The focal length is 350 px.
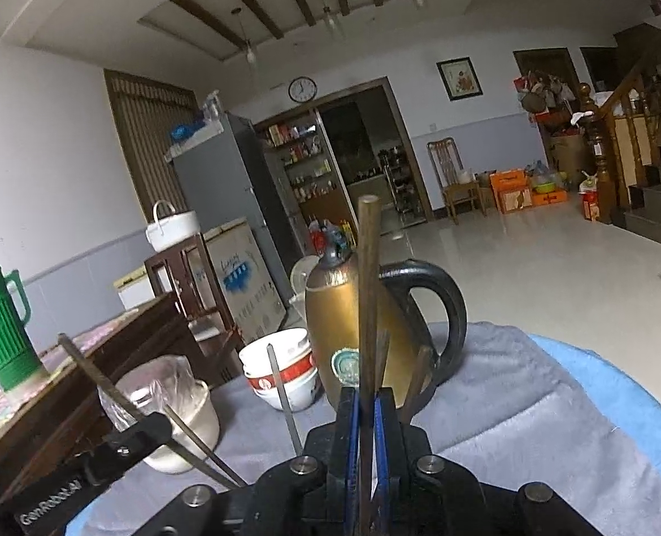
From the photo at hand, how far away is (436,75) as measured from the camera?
3.91 m

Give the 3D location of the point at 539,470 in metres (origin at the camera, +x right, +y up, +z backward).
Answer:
(0.203, -0.194, -0.251)

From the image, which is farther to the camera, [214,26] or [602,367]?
[214,26]

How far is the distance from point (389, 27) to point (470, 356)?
4712 millimetres

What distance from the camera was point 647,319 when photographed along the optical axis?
3.542ft

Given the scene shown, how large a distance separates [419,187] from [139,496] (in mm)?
4483

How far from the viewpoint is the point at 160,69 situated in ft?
9.03

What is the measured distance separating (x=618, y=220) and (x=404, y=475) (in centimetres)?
311.7

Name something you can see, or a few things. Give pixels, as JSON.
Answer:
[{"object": "brown chopstick", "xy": [369, 291]}]

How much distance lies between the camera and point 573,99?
3696mm

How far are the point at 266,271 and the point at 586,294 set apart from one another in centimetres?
222.6

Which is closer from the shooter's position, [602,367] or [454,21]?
[602,367]

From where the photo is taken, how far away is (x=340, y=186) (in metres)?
4.55

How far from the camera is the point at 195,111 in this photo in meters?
3.57

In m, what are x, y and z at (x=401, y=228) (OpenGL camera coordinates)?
(0.936, 0.527, -4.515)

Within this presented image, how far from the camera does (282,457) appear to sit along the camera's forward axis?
41.9 cm

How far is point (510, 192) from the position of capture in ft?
11.75

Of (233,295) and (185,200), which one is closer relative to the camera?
(233,295)
